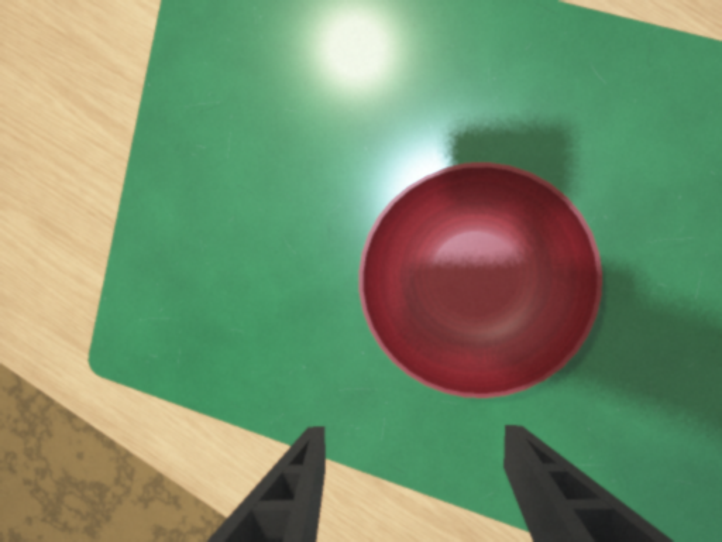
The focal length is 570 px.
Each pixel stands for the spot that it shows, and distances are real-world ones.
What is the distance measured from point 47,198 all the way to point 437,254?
332 mm

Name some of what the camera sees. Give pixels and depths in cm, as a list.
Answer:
- bowl (480, 280): 42.5 cm

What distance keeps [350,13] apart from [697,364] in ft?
1.177

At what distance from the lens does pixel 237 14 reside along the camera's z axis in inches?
17.00

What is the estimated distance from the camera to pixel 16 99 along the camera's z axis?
0.474 meters

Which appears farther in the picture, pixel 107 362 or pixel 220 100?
pixel 107 362

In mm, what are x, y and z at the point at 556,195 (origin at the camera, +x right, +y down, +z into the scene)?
(127, -49, 370)

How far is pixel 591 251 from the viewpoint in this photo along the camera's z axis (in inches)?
14.65

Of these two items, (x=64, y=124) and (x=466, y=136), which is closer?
(x=466, y=136)

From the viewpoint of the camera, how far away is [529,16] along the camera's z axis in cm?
39.7

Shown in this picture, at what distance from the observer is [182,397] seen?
1.592ft

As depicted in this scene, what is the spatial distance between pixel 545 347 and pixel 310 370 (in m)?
0.183

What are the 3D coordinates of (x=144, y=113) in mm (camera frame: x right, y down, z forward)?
(-173, -126, 455)

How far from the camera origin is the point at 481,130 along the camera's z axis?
414mm

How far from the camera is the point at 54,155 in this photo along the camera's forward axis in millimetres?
475

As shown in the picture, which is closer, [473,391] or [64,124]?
[473,391]

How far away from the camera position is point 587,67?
0.396 metres

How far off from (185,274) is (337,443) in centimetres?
18.7
